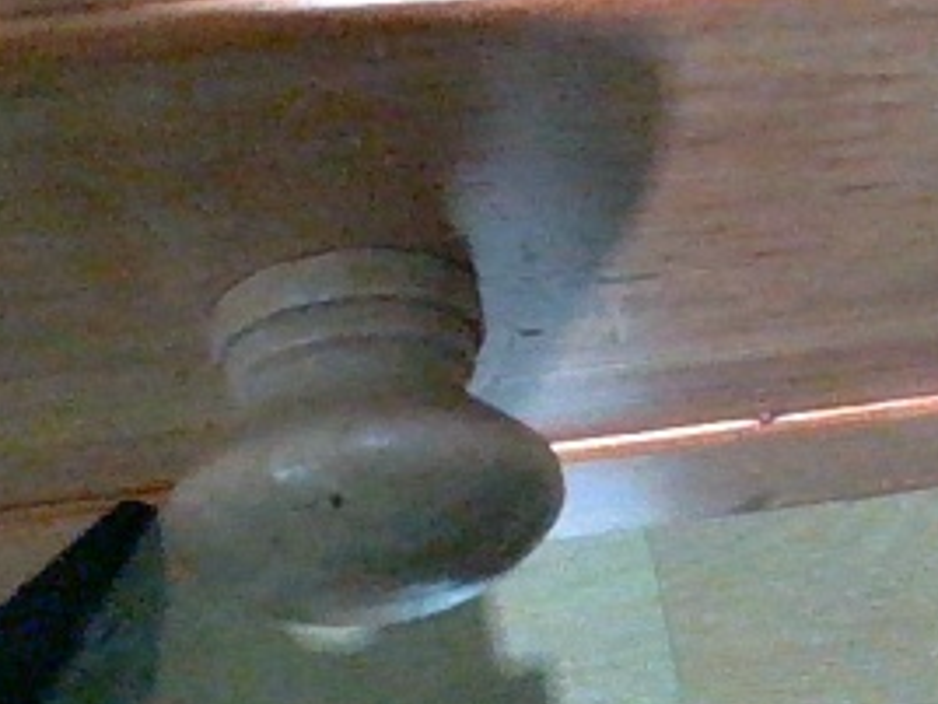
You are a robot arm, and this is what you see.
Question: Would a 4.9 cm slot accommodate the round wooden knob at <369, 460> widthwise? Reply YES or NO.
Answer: YES

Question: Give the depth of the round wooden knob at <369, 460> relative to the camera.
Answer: Looking through the camera, the round wooden knob at <369, 460> is about 79 mm away.

